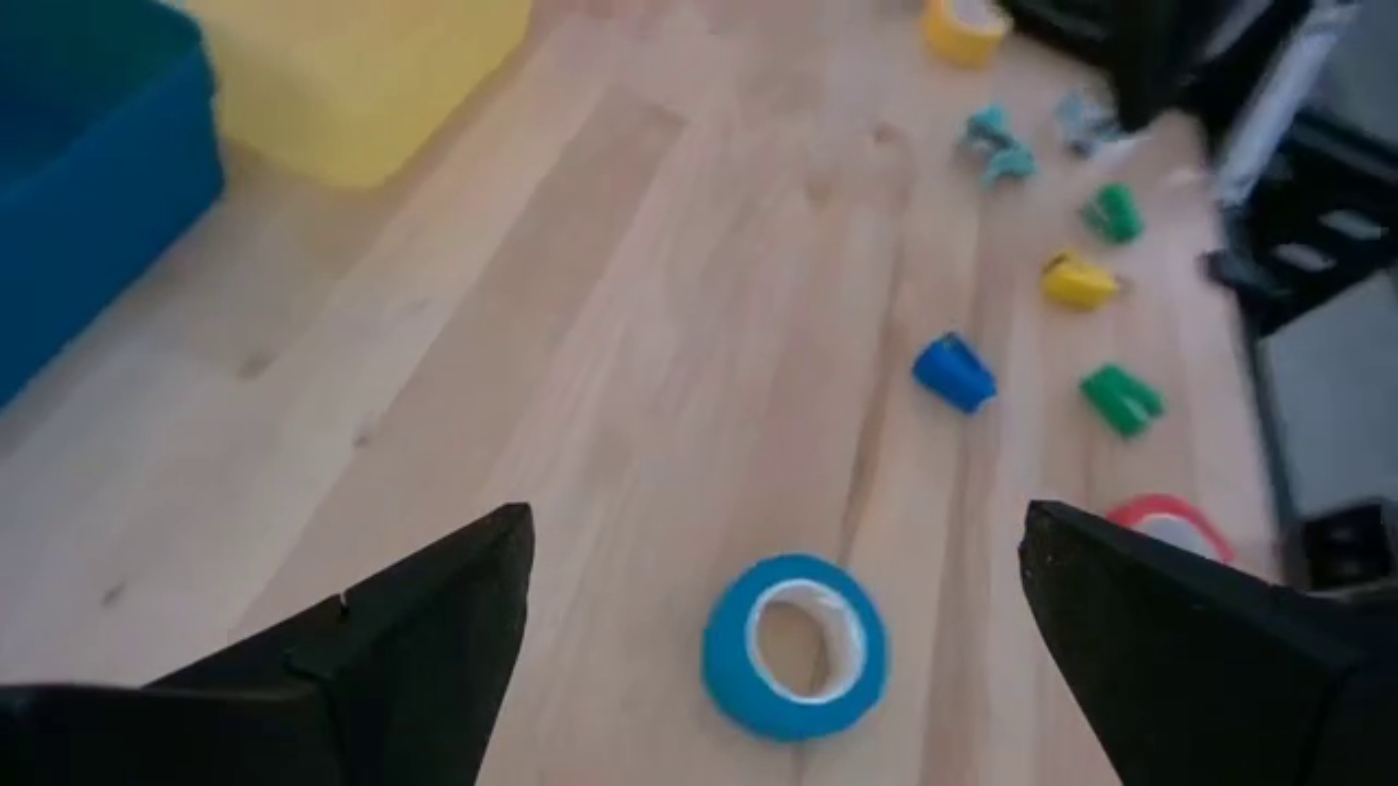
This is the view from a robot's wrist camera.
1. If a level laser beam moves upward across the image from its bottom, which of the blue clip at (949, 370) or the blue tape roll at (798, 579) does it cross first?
the blue tape roll
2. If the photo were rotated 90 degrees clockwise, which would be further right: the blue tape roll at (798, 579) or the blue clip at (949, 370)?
the blue clip
